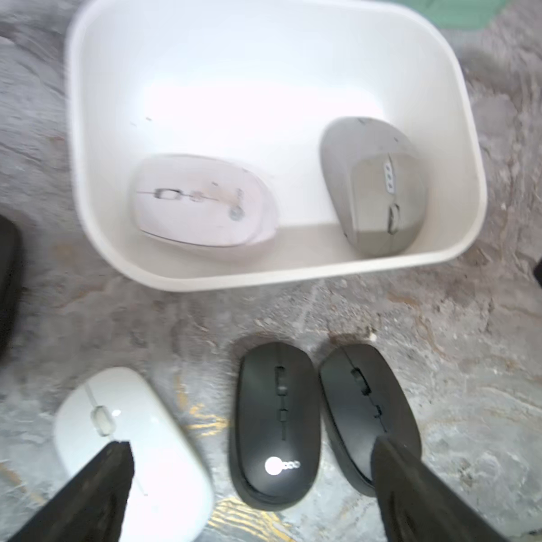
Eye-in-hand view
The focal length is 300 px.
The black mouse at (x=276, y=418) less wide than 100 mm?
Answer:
Yes
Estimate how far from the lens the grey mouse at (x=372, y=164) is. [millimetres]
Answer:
208 mm
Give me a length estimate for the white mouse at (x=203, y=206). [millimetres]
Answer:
99 mm
